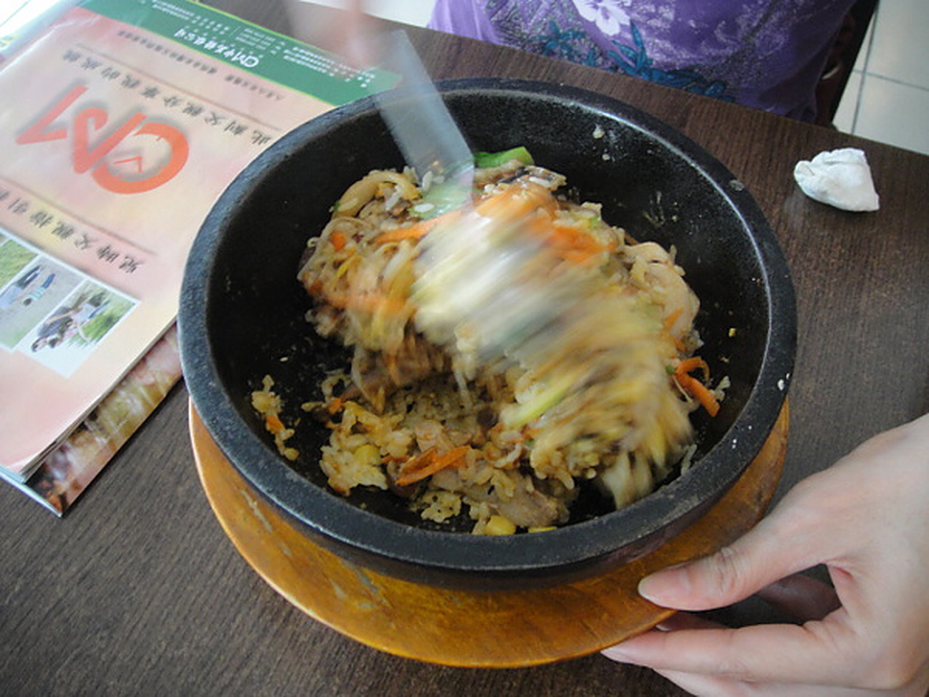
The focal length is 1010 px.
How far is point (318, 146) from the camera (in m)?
0.343
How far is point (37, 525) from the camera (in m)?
0.331
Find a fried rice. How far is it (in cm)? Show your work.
Position in the image: (513, 398)
Edges: (308, 315), (717, 408)
Apparent size = √((717 − 308)² + (408 − 315)²) = 419 px
Actual size ≈ 13.3 cm
Distance from the camera = focal length × actual size ÷ apparent size = 1010 × 13.3 ÷ 419 = 32.1 cm
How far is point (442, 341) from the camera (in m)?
0.324
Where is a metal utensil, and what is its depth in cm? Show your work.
Position in the image: (471, 248)
Edges: (387, 34), (524, 363)
Apparent size = √((524 − 387)² + (363 − 34)²) = 356 px
Actual size ≈ 11.1 cm
Distance from the camera = focal length × actual size ÷ apparent size = 1010 × 11.1 ÷ 356 = 31.5 cm
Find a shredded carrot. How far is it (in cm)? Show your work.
Position in the image: (417, 228)
Edges: (375, 240), (460, 214)
Apparent size = √((460 − 375)² + (240 − 214)²) = 89 px
Actual size ≈ 2.9 cm
Distance from the camera = focal length × actual size ÷ apparent size = 1010 × 2.9 ÷ 89 = 32.9 cm
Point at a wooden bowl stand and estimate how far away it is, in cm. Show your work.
Position in the image: (469, 611)
Edges: (242, 555), (743, 532)
Apparent size = √((743 − 242)² + (555 − 532)²) = 502 px
Actual size ≈ 14.4 cm
Distance from the camera = focal length × actual size ÷ apparent size = 1010 × 14.4 ÷ 502 = 29.0 cm
